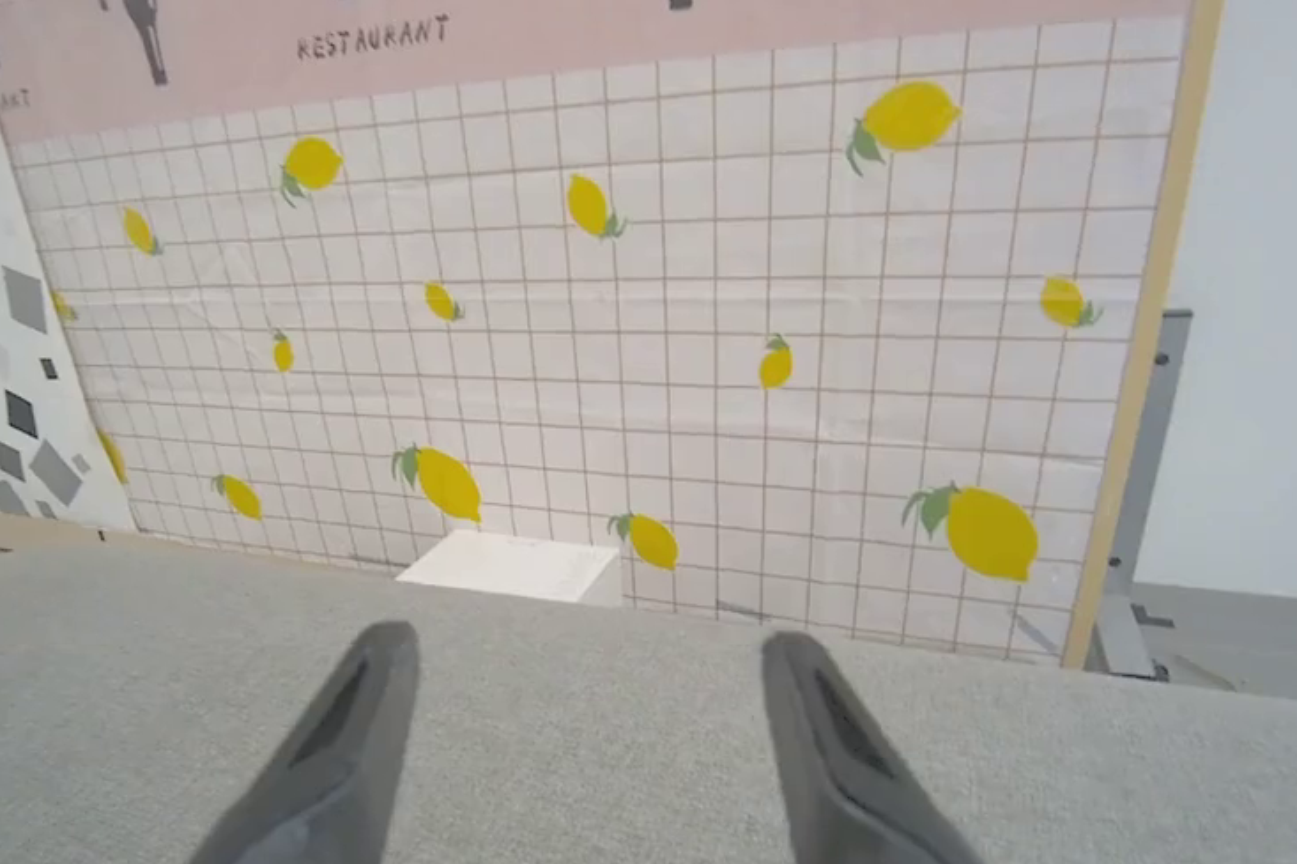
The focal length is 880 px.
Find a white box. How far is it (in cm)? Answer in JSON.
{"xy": [480, 562], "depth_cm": 101.6}
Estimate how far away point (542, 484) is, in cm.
101.2
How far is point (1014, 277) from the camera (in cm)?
71.5
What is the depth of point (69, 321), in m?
1.208
